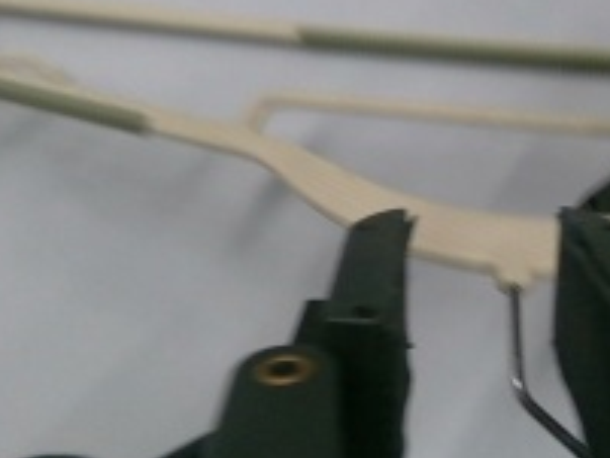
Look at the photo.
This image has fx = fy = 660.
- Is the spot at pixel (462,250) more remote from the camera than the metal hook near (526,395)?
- Nope
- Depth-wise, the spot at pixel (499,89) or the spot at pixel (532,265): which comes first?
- The spot at pixel (532,265)
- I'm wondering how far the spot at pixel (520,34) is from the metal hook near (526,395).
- 130 millimetres
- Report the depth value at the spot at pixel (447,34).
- 231 millimetres
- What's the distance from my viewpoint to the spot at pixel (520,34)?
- 228 millimetres
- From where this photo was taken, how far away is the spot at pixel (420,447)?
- 169 millimetres
